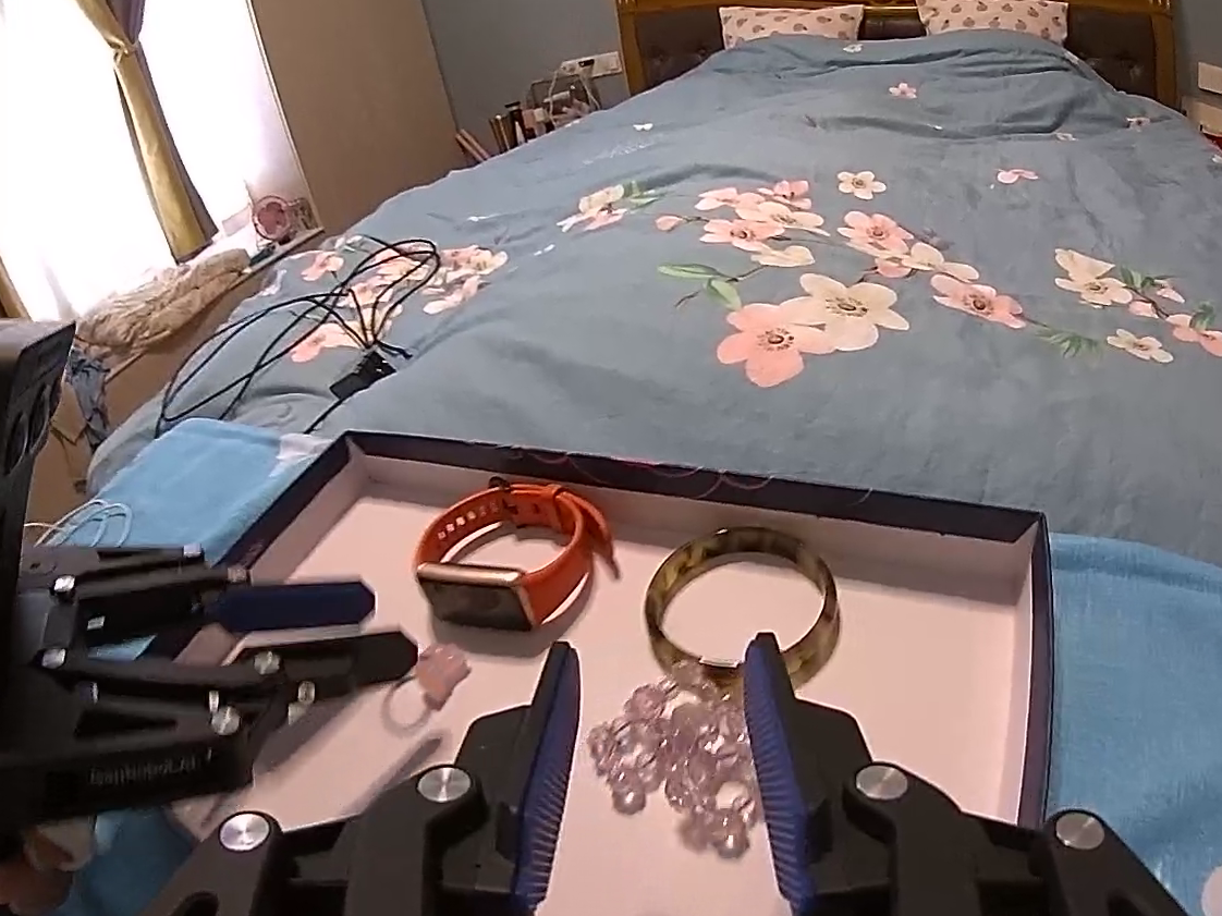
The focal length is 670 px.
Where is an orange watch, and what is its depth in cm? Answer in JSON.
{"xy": [469, 595], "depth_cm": 21.7}
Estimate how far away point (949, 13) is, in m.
1.33
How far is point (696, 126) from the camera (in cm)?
108.0
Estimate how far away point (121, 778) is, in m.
0.10
